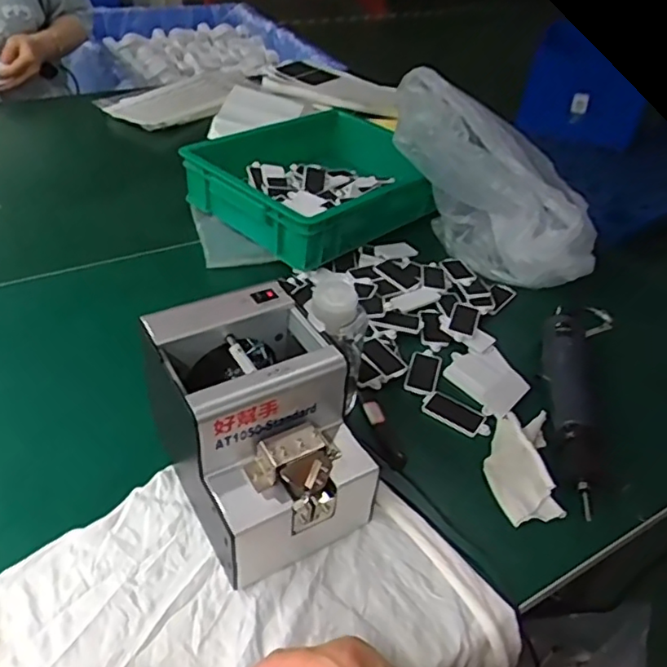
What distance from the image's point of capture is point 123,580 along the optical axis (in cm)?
45.9

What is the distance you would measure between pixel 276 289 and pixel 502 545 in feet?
0.940

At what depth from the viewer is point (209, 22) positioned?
1.665 metres

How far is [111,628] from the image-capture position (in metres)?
0.432

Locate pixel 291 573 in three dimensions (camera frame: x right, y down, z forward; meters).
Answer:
(-0.033, 0.188, 0.470)

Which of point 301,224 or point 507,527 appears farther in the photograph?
point 301,224

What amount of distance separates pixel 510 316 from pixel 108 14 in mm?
1445

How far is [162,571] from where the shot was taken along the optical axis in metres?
0.465

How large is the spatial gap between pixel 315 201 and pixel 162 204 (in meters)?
0.256

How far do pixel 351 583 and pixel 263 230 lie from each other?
1.483 feet

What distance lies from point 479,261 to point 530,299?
84mm

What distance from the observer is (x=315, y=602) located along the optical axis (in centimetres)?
46.1

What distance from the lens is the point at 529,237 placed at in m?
0.741

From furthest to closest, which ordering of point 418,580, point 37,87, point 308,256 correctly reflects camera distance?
point 37,87
point 308,256
point 418,580

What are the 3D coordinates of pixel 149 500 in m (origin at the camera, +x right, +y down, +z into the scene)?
(-0.156, 0.141, 0.509)

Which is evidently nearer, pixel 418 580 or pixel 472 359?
pixel 418 580

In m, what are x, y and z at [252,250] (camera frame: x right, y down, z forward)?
(-0.105, -0.107, 0.777)

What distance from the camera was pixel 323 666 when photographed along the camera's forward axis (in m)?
0.362

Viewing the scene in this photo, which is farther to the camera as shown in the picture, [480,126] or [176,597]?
[480,126]

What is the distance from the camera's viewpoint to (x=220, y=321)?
485 millimetres

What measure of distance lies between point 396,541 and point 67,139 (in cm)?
93.8

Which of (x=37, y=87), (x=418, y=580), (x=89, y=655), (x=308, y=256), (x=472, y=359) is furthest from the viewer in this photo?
(x=37, y=87)

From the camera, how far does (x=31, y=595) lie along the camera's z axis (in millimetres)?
443
